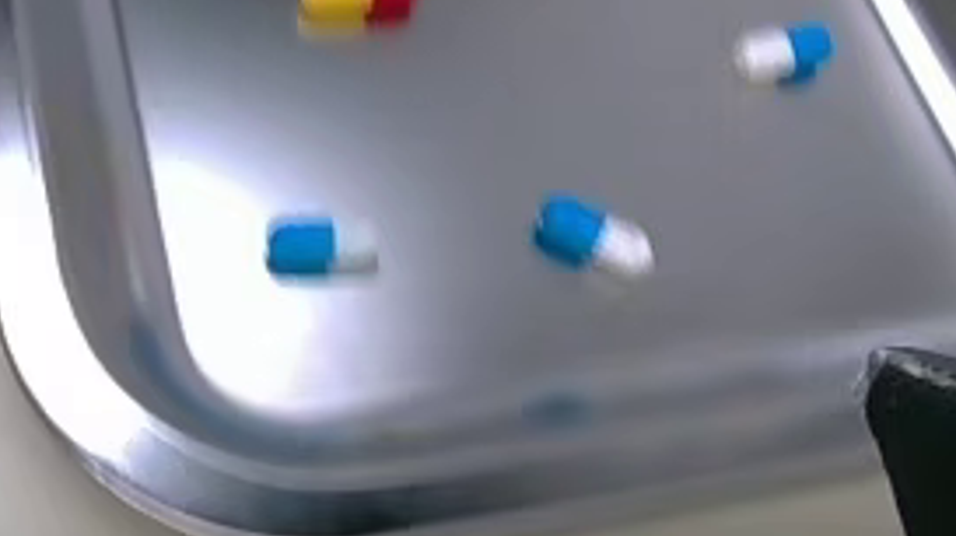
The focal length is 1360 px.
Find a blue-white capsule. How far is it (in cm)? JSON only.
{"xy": [583, 236], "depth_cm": 23.1}
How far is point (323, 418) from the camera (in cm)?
21.5
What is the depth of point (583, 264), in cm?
23.4
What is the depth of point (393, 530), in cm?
18.1
